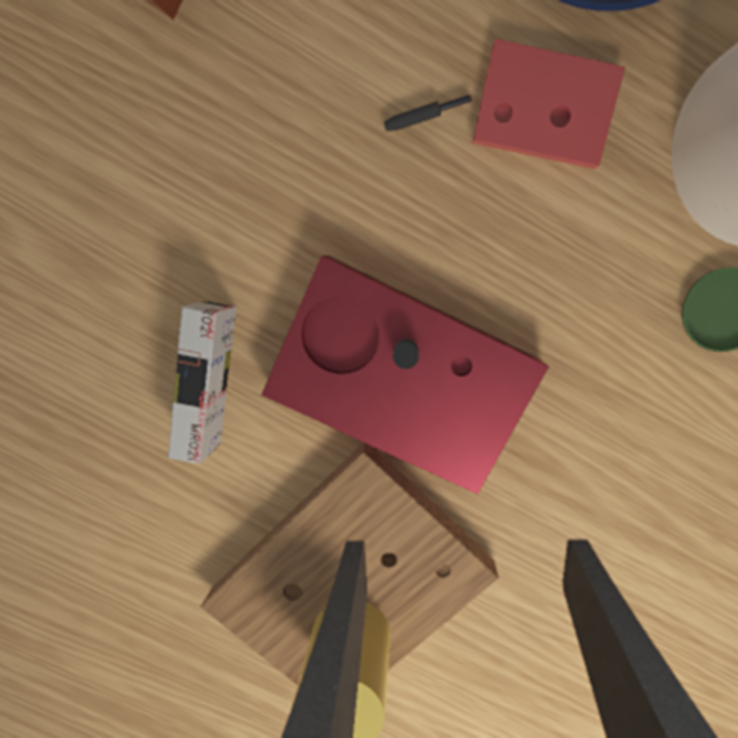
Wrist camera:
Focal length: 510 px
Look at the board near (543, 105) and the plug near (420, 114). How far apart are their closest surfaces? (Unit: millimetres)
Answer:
Approx. 5 millimeters.
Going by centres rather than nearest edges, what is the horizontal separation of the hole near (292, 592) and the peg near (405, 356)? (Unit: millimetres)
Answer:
Approx. 176 millimeters.
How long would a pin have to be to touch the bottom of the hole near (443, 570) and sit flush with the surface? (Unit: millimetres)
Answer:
Approx. 3 millimeters.
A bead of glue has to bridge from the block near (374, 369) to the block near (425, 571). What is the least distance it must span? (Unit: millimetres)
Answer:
Approx. 6 millimeters.
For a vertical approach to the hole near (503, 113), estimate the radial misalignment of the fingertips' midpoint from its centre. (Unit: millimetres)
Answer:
Approx. 147 millimeters.
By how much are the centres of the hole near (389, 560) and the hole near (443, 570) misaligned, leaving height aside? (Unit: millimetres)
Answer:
Approx. 35 millimeters.
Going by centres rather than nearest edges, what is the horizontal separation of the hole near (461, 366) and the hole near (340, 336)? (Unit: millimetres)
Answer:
Approx. 72 millimeters.
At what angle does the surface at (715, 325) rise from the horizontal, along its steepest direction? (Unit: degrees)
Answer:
Approx. 0°.
